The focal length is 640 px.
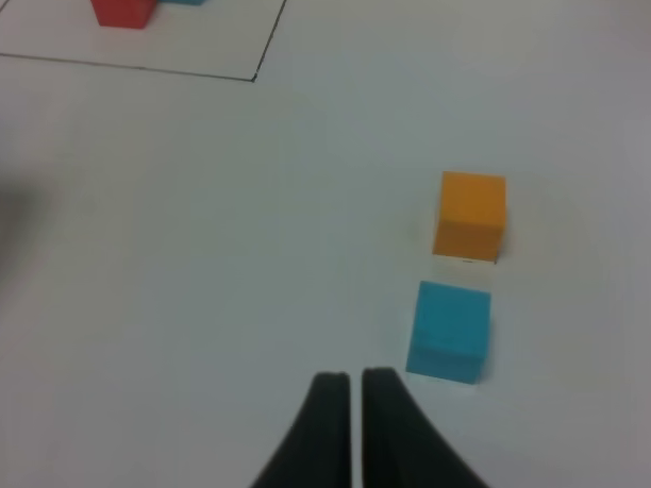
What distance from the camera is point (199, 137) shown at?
0.49 m

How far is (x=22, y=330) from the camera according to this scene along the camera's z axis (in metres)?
0.39

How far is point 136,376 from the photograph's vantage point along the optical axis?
1.227 feet

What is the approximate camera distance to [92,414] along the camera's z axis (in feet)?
1.19

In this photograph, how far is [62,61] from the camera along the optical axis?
1.756 ft

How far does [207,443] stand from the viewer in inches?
13.82

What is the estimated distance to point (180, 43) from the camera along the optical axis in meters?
0.55

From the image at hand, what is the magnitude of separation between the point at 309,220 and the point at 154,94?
0.18 m

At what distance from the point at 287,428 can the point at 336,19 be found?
369mm

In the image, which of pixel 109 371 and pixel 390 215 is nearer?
pixel 109 371

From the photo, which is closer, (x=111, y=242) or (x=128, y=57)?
(x=111, y=242)

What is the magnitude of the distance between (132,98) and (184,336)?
220 mm

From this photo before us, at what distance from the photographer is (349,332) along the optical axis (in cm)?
39.1

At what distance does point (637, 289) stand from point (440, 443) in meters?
0.37

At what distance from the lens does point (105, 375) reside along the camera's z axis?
37.5cm

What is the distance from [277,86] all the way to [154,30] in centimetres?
12.7

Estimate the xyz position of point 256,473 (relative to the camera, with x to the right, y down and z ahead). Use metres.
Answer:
(-0.036, 0.122, 0.342)

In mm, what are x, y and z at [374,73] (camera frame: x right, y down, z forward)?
(41, -140, 527)

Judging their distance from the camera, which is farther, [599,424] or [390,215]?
[390,215]

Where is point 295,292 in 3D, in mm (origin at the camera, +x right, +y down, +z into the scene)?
(-19, 31, 407)

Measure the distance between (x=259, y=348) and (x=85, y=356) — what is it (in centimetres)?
10.2

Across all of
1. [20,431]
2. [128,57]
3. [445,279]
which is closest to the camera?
[20,431]

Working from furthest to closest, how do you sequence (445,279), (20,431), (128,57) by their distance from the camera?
1. (128,57)
2. (445,279)
3. (20,431)
